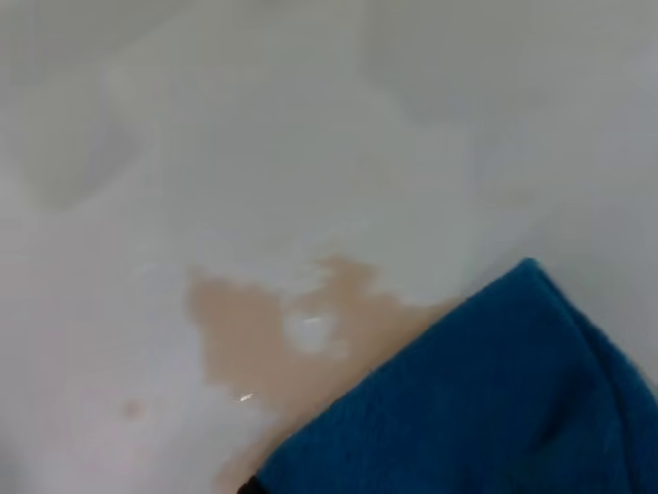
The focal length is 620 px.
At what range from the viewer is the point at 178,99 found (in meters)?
0.26

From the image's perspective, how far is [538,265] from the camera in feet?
0.74

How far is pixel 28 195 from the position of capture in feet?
0.85

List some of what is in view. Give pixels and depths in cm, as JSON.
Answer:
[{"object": "blue rag", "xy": [483, 400], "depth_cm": 22.5}, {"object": "brown stain", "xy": [270, 336], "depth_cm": 23.4}]

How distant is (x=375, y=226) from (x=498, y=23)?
9.2 cm

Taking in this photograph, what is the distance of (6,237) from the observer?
0.839ft

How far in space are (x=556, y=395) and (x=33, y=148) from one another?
229mm

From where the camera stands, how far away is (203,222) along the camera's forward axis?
24.4 cm

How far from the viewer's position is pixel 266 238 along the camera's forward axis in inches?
9.45

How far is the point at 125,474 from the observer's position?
0.23 meters

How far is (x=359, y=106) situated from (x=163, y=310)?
0.11m

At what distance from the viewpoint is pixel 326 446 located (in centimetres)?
22.5

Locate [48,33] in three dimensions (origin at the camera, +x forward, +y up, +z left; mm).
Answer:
(277, 95, 126)

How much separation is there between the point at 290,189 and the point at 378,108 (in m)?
0.05

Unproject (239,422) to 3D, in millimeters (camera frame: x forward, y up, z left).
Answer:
(231, -64, 36)
